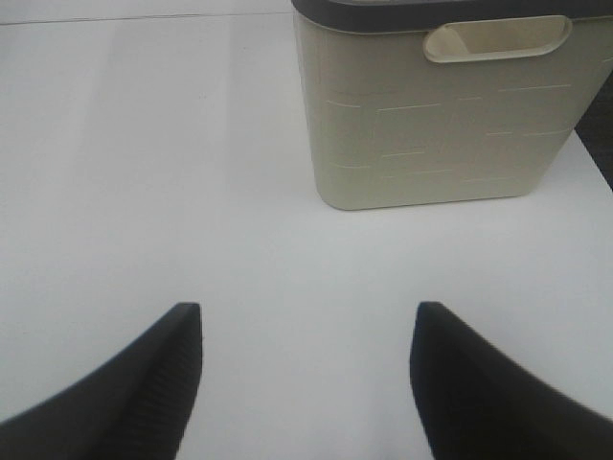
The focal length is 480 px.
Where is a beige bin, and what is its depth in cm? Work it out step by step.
Position in the image: (430, 125)
Edges: (305, 105), (589, 105)
Apparent size = 589 − 305 = 284 px
True size ≈ 22.0 cm
Distance from the camera = focal length × true size / apparent size = 480 × 22.0 / 284 = 37.2 cm
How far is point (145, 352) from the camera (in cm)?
9.0
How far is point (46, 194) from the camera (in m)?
0.482
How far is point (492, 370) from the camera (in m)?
0.086
